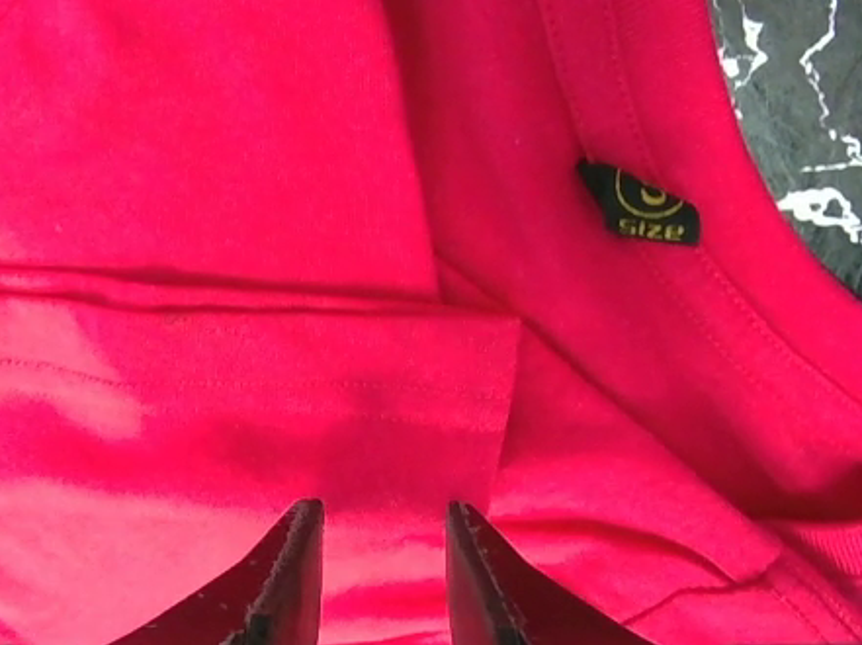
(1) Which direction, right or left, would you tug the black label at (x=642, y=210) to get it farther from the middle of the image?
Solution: Right
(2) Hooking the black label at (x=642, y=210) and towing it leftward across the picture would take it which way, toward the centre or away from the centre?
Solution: Toward the centre
